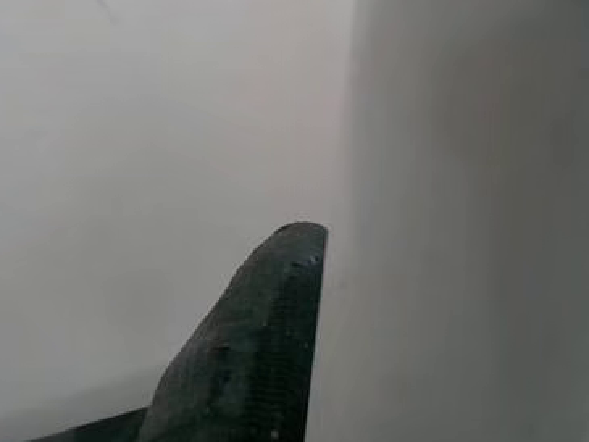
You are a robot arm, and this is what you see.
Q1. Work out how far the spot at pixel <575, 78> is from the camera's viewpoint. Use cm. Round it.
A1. 8

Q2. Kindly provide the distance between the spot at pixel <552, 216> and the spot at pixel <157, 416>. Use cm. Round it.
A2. 5

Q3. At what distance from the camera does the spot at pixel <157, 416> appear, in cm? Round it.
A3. 7

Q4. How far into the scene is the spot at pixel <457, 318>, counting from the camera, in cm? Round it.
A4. 8

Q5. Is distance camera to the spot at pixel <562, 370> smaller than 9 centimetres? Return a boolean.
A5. True

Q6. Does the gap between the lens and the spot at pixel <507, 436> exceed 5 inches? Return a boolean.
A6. False

